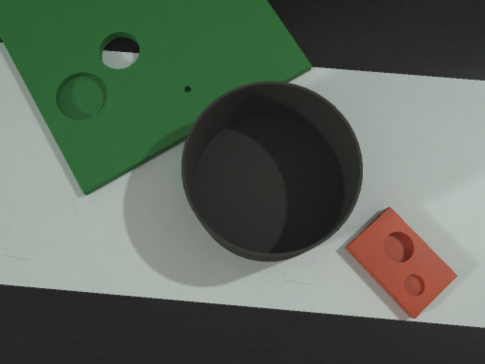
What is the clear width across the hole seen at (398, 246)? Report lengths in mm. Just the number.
23
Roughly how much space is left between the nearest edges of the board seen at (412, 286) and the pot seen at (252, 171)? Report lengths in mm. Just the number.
17
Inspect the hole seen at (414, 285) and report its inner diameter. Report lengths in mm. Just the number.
16
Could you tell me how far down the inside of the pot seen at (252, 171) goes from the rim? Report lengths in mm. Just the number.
60
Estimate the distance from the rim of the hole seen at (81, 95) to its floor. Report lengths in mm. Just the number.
6
